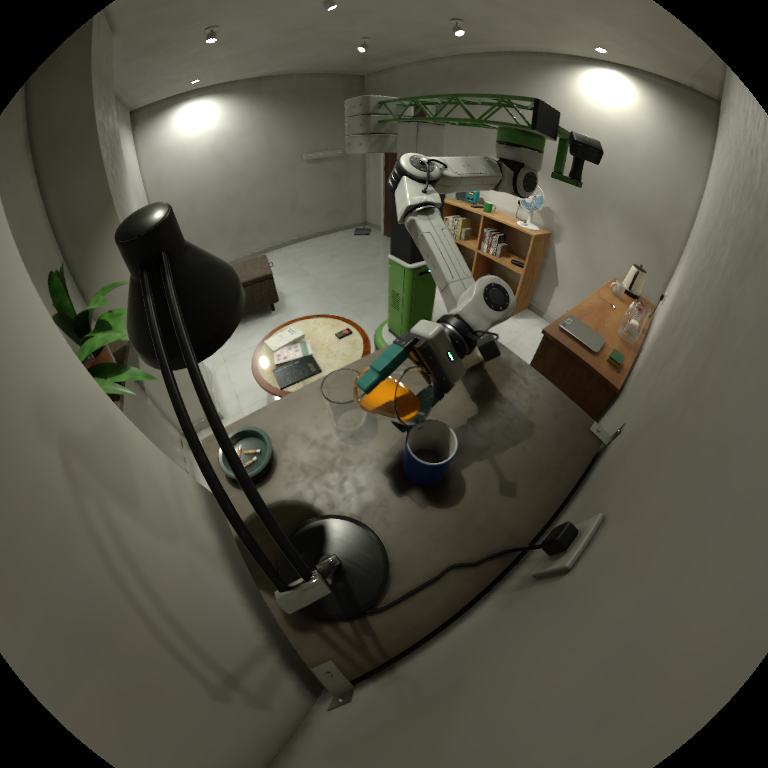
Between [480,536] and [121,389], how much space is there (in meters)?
0.825

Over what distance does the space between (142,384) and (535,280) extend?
3.187 m

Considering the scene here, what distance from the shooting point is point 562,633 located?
113 millimetres

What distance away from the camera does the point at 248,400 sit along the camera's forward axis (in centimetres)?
180.5

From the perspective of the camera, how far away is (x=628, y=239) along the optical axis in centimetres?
139.2

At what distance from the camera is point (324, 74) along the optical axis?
2037 millimetres

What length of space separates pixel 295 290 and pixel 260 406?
150.3 cm

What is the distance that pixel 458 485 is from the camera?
458 millimetres

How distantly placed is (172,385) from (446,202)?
2949 mm

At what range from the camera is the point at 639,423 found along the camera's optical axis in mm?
356

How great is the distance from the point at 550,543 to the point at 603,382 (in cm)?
97.1

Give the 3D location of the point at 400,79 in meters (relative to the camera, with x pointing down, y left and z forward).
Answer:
(-3.719, -0.202, 1.996)

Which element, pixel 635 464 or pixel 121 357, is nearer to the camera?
pixel 635 464

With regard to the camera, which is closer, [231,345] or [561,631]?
[561,631]

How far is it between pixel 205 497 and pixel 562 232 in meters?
2.830

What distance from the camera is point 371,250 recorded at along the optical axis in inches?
135.24

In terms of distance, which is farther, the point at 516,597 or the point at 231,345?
the point at 231,345

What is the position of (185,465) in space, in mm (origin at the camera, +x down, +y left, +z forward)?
(493, 1201, 1368)

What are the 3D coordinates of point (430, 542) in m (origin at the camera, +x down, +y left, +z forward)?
(0.250, -0.073, 0.394)

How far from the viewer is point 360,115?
2.473ft

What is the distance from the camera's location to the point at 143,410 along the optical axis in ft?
3.629

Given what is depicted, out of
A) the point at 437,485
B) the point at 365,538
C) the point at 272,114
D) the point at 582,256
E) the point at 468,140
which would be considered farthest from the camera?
the point at 272,114

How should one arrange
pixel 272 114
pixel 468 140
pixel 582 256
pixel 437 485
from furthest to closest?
pixel 272 114 > pixel 468 140 > pixel 582 256 > pixel 437 485
